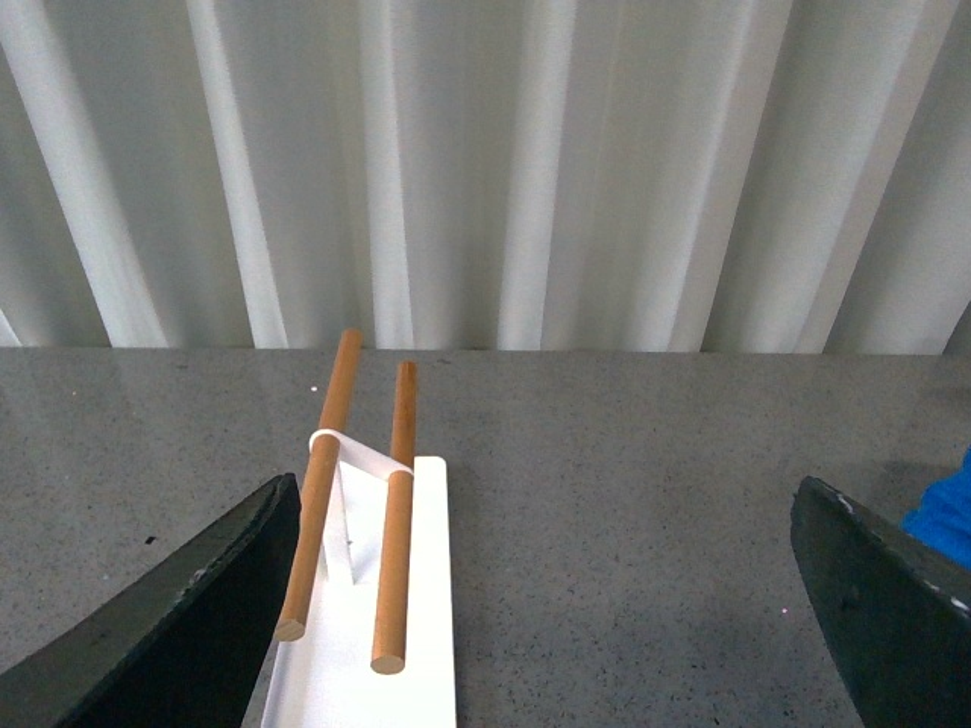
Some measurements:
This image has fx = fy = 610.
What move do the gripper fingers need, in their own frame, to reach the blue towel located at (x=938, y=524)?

26.5 cm to the right; 19.1 cm down; 19.0 cm forward.

